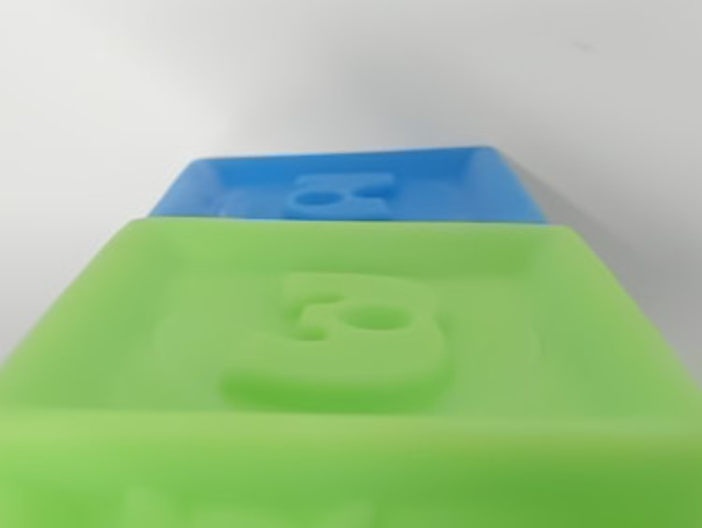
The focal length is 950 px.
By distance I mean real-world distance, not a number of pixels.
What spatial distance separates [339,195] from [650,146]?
0.198 feet

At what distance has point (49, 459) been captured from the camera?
6.8 centimetres

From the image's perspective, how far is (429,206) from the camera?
13.3cm

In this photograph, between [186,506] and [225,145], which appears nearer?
[186,506]

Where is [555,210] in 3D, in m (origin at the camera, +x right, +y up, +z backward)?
(0.036, 0.010, -0.168)

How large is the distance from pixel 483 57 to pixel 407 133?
0.018 meters

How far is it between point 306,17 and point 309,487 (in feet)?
0.353

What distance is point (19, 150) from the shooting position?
16.6 centimetres

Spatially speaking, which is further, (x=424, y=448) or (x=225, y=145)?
(x=225, y=145)

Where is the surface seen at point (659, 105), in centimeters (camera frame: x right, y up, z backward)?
(5.3, 2.7, -16.3)

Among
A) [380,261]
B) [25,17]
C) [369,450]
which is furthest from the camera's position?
[25,17]

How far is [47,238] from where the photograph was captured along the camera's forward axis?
0.170 m

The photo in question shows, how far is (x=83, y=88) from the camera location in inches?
6.41

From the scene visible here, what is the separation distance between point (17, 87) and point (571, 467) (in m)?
0.127

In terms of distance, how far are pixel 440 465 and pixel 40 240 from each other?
121 millimetres

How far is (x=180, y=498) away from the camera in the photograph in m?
0.069

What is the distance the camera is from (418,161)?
159 millimetres

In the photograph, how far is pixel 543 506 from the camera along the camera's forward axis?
69 mm

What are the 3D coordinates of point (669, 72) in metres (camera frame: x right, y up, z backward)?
(0.054, 0.033, -0.161)

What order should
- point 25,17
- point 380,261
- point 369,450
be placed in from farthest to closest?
point 25,17, point 380,261, point 369,450

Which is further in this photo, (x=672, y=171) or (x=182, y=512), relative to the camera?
(x=672, y=171)

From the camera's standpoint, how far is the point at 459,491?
69 millimetres
